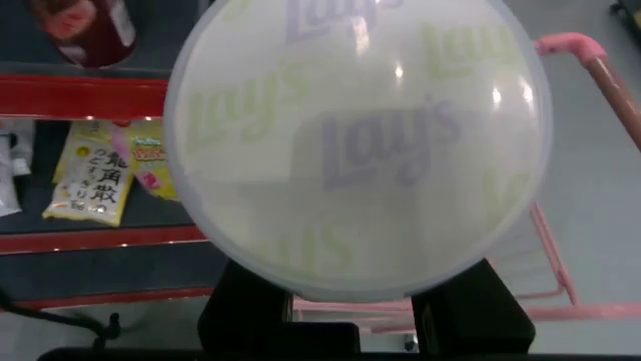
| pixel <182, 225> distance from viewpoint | 67.1 cm |
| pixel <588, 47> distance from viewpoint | 56.4 cm |
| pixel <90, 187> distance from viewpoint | 64.1 cm |
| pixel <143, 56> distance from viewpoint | 30.4 cm |
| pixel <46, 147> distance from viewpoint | 68.5 cm |
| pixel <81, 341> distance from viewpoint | 99.6 cm |
